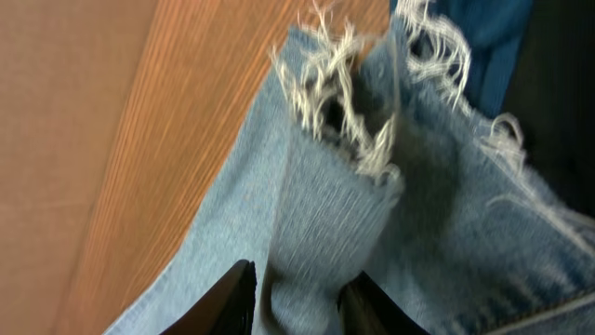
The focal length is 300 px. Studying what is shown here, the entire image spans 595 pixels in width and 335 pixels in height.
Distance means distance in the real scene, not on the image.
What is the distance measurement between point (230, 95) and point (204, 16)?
66 millimetres

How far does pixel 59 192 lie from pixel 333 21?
1.206ft

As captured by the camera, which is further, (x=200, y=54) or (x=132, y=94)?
(x=132, y=94)

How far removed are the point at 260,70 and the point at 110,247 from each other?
0.31m

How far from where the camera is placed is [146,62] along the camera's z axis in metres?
0.28

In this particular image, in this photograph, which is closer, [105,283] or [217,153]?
[217,153]

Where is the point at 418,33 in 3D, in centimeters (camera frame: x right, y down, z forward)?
(4.2, -4.5, 10.2)

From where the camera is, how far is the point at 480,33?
0.315 feet

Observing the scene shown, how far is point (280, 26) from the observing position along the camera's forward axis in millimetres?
174

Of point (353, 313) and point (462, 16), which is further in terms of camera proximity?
point (462, 16)

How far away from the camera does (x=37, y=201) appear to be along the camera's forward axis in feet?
1.11

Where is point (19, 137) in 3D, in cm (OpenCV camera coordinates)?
(-25.7, -2.7, 27.9)

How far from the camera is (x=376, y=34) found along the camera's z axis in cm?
13.8

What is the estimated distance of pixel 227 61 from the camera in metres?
0.20

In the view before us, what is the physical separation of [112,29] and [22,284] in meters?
0.39

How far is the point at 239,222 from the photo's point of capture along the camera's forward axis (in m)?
0.19

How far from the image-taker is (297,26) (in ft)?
0.54

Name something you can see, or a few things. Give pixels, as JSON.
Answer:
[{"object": "frayed hem", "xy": [347, 110]}]
